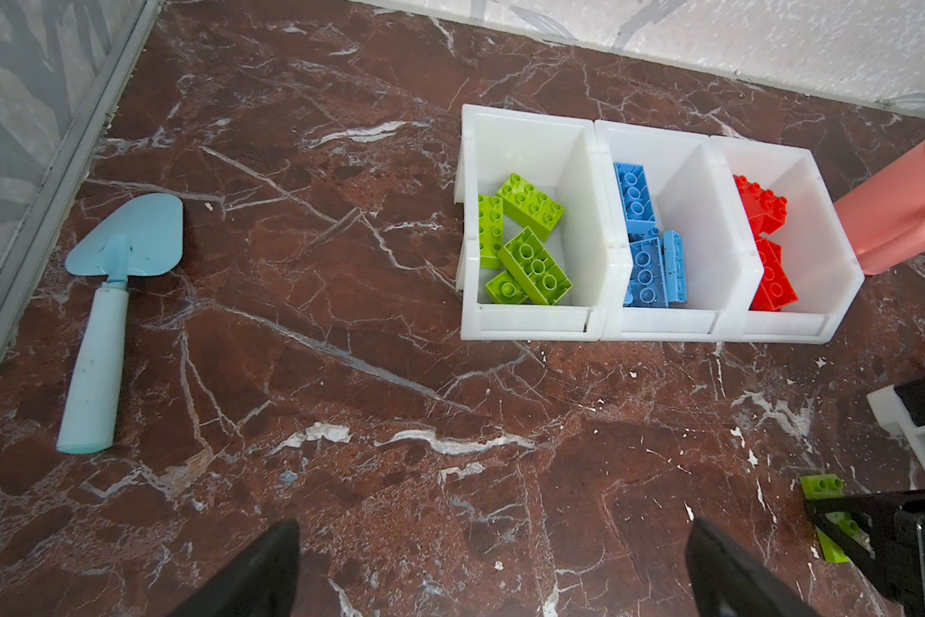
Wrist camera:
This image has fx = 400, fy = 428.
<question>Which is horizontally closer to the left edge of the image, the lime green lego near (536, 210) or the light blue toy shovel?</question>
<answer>the light blue toy shovel</answer>
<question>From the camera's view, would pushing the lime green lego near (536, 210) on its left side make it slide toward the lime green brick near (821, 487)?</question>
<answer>yes</answer>
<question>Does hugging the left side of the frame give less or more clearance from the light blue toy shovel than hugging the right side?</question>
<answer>less</answer>
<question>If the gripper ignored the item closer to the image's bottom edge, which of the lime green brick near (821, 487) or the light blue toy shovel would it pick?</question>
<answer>the light blue toy shovel</answer>
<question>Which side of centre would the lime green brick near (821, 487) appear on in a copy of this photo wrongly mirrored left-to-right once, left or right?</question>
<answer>left</answer>
